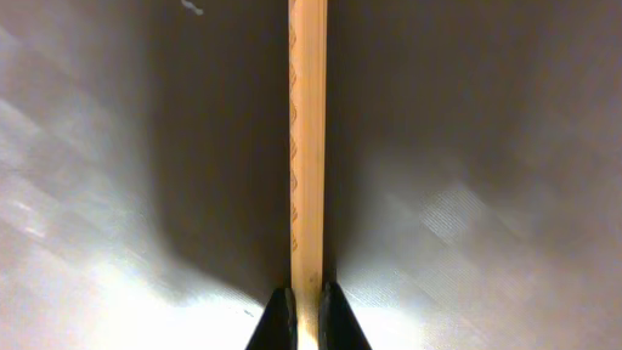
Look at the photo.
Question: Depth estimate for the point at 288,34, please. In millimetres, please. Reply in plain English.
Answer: Its depth is about 80 mm.

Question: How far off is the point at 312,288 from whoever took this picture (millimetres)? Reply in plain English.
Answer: Roughly 94 mm.

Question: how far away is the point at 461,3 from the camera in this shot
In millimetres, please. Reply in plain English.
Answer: I'd say 80 mm.

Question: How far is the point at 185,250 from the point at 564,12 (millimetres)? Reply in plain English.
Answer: Just about 98 mm.

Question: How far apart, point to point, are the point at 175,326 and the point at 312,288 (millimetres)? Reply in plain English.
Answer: Around 38 mm, point to point.

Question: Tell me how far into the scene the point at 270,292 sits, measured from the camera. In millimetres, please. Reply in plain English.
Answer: I'd say 98 mm.

